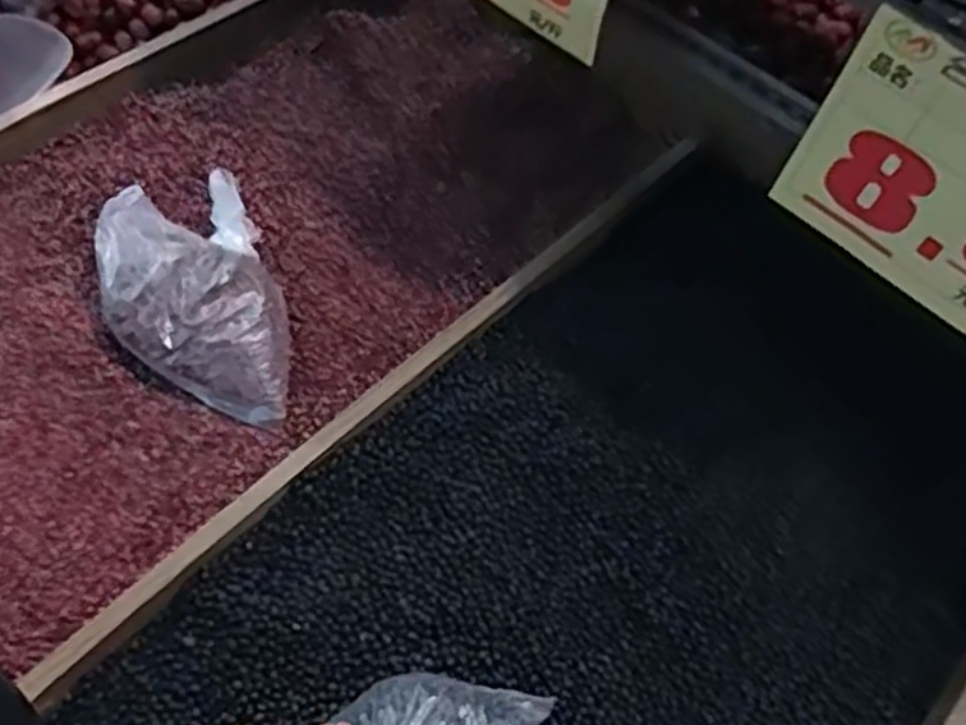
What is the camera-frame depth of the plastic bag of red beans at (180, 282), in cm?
70.9
